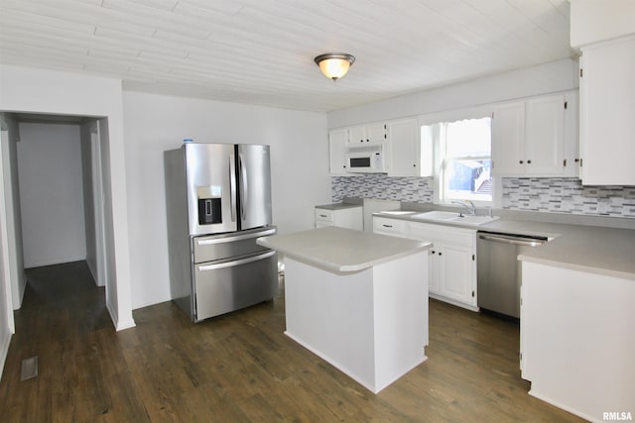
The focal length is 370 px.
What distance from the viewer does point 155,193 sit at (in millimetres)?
3828

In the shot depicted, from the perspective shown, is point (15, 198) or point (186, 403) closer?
point (186, 403)

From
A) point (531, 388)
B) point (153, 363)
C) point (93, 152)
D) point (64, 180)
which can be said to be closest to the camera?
point (531, 388)

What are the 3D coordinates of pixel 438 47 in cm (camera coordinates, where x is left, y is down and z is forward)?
(-85, -116, 257)

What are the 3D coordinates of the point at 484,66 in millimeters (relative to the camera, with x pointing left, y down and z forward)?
(-1428, -1237, 3127)

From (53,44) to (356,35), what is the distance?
1.91 meters

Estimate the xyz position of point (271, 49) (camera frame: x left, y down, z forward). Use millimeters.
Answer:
(314, -1108, 2494)

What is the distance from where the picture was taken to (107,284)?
3.84 m

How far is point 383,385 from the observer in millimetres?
2357

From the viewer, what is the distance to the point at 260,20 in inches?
79.8

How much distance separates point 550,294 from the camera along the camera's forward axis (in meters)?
2.09

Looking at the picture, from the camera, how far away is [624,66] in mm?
2012

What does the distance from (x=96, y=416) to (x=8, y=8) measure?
226 centimetres

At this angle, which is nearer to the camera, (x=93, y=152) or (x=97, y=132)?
(x=97, y=132)

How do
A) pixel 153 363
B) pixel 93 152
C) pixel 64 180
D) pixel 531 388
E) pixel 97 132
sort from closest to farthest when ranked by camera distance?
pixel 531 388 → pixel 153 363 → pixel 97 132 → pixel 93 152 → pixel 64 180

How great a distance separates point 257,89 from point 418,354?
2.82 metres

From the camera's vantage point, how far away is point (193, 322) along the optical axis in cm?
347

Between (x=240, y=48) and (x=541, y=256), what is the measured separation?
90.7 inches

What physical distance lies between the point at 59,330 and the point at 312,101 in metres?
3.51

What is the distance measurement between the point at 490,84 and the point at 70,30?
335cm

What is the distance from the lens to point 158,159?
3.82 metres

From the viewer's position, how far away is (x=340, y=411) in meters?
2.13

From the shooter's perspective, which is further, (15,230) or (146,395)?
(15,230)
